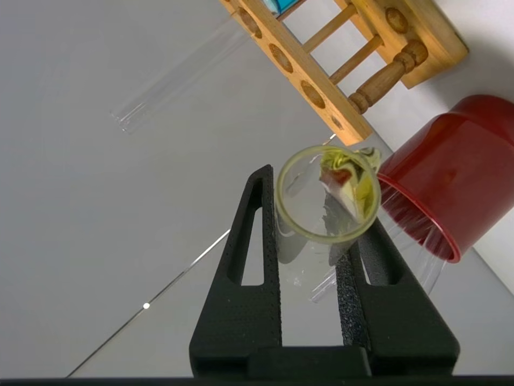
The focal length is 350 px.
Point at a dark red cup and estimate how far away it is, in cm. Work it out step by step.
Location: (463, 168)
Opposite edges: (422, 127), (506, 212)
Span in pixels = √((506 - 422)² + (212 - 127)²) = 120 px
Real span ≈ 7.5 cm
Distance from the camera = focal length × real span / span in pixels = 350 × 7.5 / 120 = 21.9 cm
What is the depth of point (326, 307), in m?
0.444
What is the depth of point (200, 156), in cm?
41.7
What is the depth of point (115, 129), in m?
0.405
